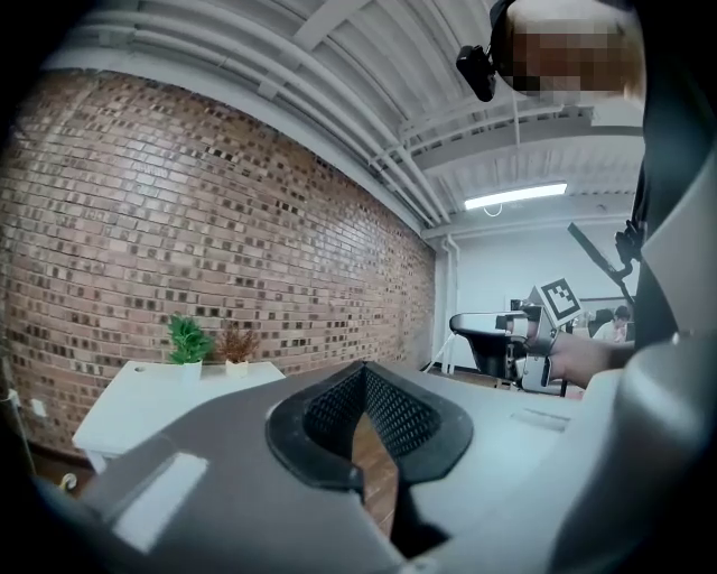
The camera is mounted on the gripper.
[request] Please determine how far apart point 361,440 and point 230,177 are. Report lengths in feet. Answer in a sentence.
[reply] The straight-line distance between point 361,440 and point 230,177 is 7.0 ft.
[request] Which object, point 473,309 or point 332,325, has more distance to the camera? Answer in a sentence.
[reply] In this photo, of point 473,309 and point 332,325, the more distant one is point 473,309.
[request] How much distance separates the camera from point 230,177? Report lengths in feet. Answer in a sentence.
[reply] The distance between the lens and point 230,177 is 2.5 ft.
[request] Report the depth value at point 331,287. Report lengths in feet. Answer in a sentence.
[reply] Measured from the camera, point 331,287 is 4.3 ft away.
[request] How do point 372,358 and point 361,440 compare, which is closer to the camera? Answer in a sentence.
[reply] Of point 372,358 and point 361,440, the shallower in depth is point 361,440.
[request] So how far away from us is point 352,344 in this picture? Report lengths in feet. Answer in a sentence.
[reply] Measured from the camera, point 352,344 is 4.8 ft away.
